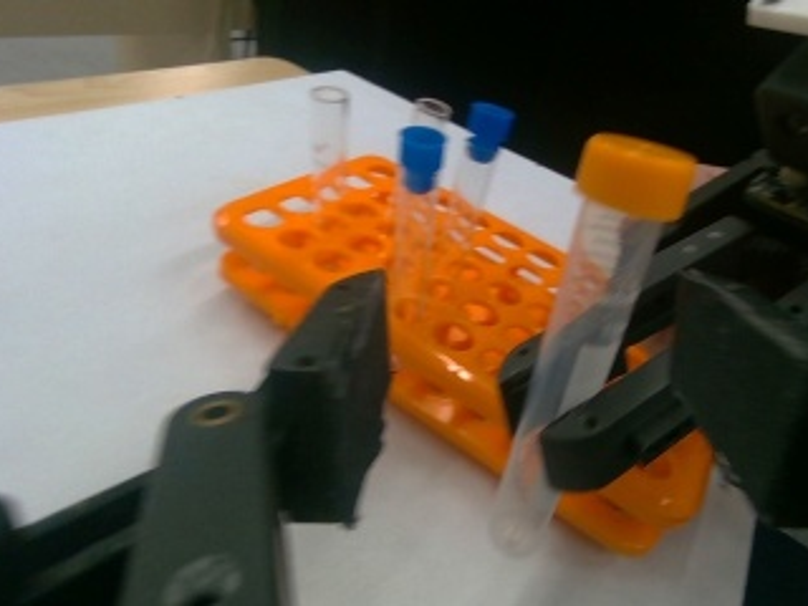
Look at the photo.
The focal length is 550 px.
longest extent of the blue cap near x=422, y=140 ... 0.02 meters
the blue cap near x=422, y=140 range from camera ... 0.18 meters
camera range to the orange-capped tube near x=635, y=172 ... 0.10 meters
